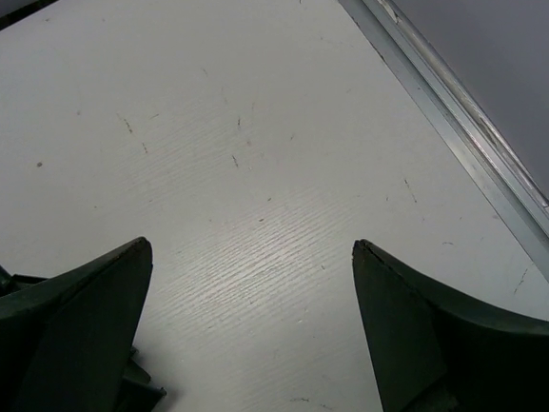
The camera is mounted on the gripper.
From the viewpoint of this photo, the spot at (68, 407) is 8.6 centimetres away.
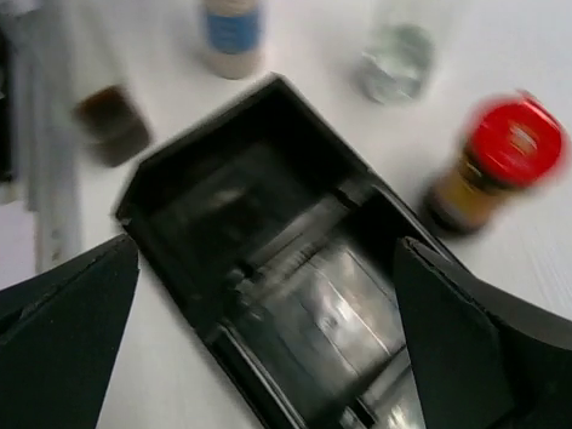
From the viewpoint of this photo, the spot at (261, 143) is 44.2 centimetres away.
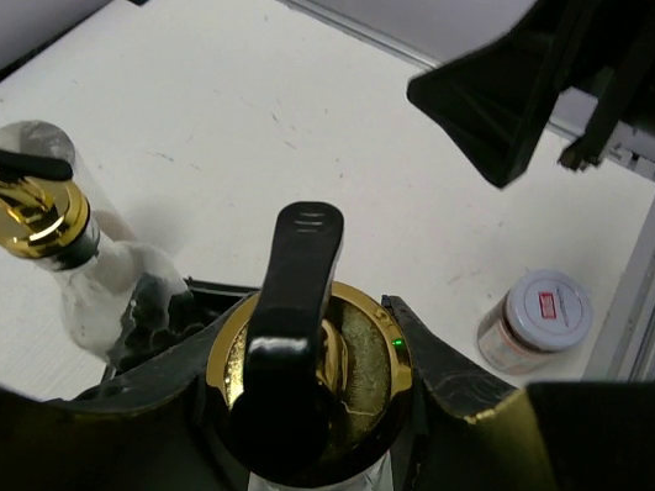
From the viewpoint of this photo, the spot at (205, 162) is 52.6 centimetres away.
